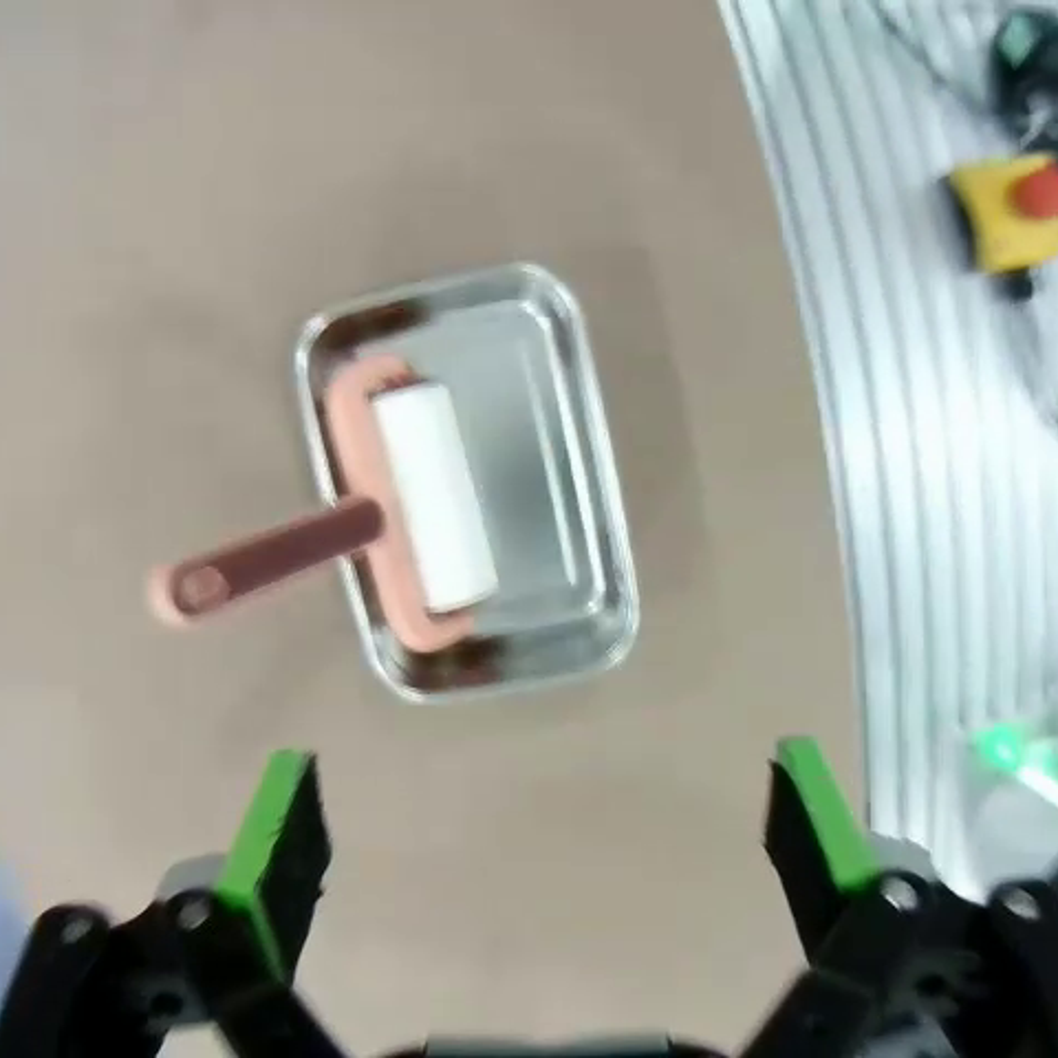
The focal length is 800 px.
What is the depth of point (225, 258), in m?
0.383
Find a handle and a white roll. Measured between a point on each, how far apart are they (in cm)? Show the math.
Handle: pixel (190, 589), depth: about 27.0 cm
White roll: pixel (415, 417), depth: about 35.6 cm
Gap in the image plane: about 10.1 cm
Depth gap = 35.6 - 27.0 = 8.6 cm
Total distance = sqrt(gap in the image plane^2 + depth gap^2) = sqrt(10.1^2 + 8.6^2) = 13.3 cm
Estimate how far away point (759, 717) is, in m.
0.428
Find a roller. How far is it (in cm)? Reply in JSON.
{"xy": [406, 516], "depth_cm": 35.8}
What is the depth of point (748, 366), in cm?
39.3
